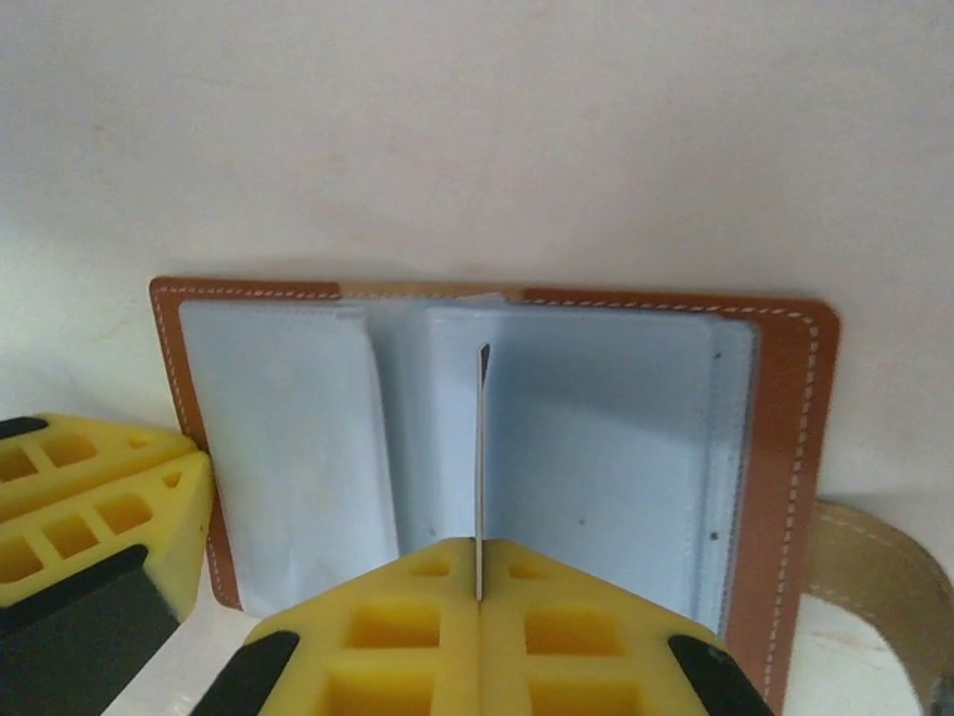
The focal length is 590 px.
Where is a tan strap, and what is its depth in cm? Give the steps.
Location: (880, 573)
Edge pixels: (860, 616), (927, 550)
Apparent size = sqrt((927 - 860)**2 + (616 - 550)**2) = 94 px
Real size ~ 1.9 cm
Depth = focal length * real size / apparent size = 590 * 1.9 / 94 = 11.9 cm
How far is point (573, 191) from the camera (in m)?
0.116
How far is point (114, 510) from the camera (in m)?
0.136
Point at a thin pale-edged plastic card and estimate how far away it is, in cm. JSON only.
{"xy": [480, 433], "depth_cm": 12.6}
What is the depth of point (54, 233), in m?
0.165
